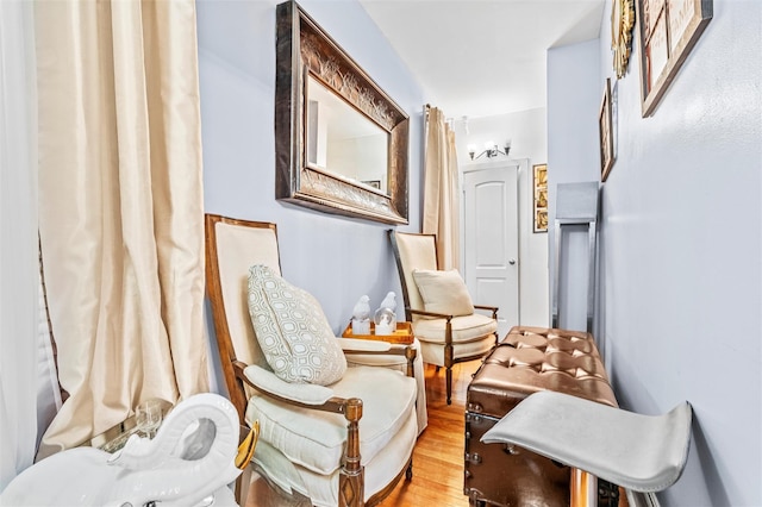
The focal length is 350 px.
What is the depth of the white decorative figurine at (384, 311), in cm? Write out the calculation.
Edges: (388, 292), (388, 335)
True size ≈ 26.5 cm
Size in pixels = 335 - 292 = 43 px
Distance = focal length × true size / size in pixels = 350 × 26.5 / 43 = 215.7 cm
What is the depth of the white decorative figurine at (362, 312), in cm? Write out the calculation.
Edges: (362, 295), (362, 335)
True size ≈ 23.5 cm
Size in pixels = 335 - 295 = 40 px
Distance = focal length × true size / size in pixels = 350 × 23.5 / 40 = 205.6 cm
